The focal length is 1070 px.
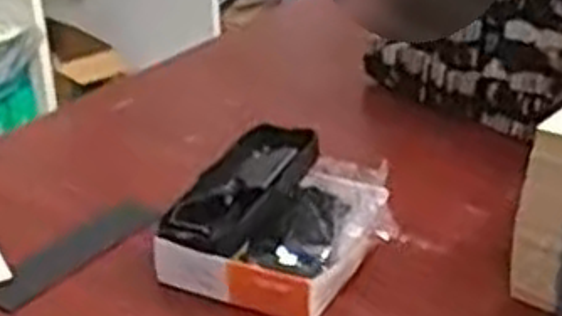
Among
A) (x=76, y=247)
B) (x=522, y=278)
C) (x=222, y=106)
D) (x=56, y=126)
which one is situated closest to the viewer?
(x=522, y=278)

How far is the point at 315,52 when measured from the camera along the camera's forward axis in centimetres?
88.7

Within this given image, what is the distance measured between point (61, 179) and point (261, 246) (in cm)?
20.2

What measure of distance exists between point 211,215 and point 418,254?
0.126m

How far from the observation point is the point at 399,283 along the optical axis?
60.6 centimetres

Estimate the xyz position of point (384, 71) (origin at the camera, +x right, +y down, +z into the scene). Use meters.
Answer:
(0.081, -0.067, 0.847)

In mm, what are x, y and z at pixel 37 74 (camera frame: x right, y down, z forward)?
(-414, -141, 1844)

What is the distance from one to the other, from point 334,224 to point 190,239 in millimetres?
82

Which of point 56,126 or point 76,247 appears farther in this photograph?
point 56,126

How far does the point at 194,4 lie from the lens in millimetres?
2209

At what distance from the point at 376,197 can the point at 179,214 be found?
0.365ft

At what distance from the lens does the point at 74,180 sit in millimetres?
749

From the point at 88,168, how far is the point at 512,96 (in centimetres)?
30.2

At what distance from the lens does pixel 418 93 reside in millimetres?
821

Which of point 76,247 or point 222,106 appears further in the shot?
point 222,106

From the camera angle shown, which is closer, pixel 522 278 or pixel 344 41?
pixel 522 278

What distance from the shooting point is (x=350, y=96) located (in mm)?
868

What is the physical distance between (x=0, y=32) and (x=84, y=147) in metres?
1.077

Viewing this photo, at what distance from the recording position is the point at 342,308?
0.587 metres

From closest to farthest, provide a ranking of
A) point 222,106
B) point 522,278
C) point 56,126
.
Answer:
1. point 522,278
2. point 56,126
3. point 222,106

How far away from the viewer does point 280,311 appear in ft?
1.865

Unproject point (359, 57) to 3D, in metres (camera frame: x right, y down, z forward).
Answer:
(0.064, -0.081, 0.881)

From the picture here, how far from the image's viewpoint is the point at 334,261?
0.587m
